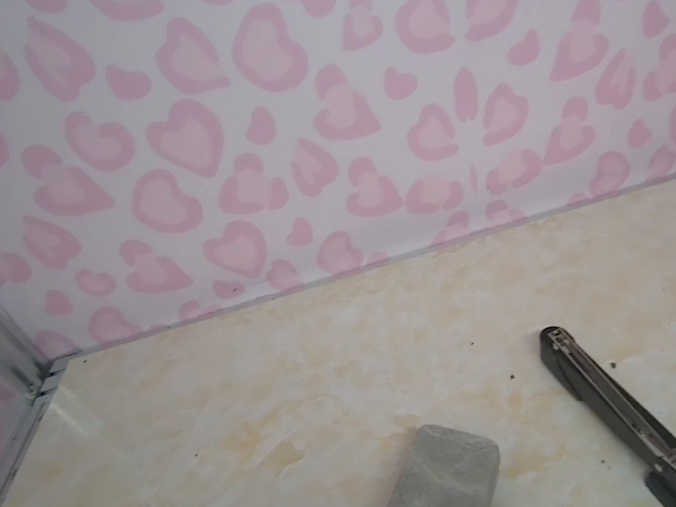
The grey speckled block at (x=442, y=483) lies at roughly 302 mm from the camera.
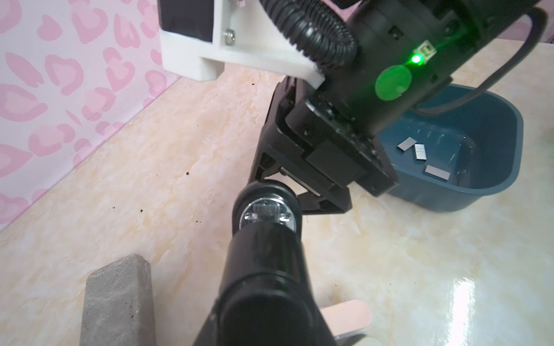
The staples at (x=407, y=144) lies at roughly 344 mm from the camera.
